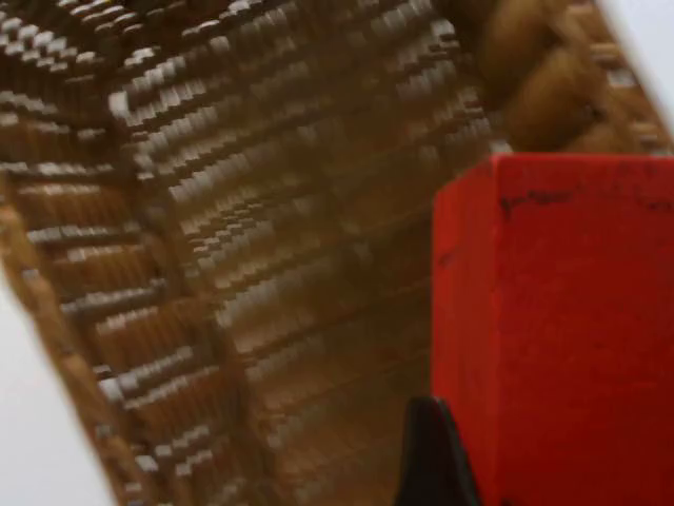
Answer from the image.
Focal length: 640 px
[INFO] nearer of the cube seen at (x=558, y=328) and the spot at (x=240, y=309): The cube seen at (x=558, y=328)
